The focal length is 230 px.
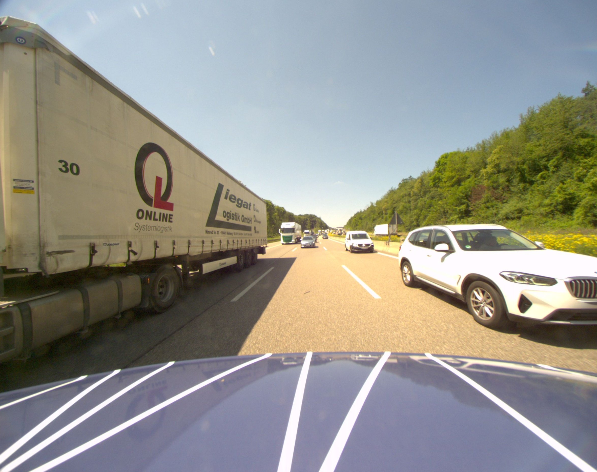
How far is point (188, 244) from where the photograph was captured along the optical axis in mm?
6022

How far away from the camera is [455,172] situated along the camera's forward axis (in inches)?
2396

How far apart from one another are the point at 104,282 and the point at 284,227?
36.3m

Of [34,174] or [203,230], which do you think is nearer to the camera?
[34,174]

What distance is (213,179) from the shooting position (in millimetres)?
7646

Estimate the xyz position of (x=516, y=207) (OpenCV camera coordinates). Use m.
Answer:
(37.71, -4.95, 37.99)

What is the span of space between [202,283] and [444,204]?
6751cm

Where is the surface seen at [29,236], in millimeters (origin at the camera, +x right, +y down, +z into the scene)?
(-3062, 10, 2783)

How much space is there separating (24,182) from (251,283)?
20.6 feet

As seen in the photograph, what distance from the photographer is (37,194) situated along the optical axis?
2.82 metres

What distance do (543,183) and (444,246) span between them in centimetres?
5187

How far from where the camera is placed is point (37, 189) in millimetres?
2836

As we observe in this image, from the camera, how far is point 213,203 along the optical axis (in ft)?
24.6

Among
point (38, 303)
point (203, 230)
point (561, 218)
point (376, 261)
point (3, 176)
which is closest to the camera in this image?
point (3, 176)

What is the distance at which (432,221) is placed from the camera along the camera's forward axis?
2374 inches

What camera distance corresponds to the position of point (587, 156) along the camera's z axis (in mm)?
33056

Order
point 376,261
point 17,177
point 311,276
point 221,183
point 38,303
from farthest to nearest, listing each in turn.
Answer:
point 376,261
point 311,276
point 221,183
point 38,303
point 17,177

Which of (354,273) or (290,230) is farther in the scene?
(290,230)

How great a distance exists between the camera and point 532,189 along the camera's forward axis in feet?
138

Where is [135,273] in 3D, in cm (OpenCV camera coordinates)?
(-367, 85, 538)

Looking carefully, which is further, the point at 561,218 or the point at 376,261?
the point at 561,218

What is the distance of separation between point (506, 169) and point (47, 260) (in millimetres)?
67885

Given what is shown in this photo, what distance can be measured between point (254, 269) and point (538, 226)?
40876mm
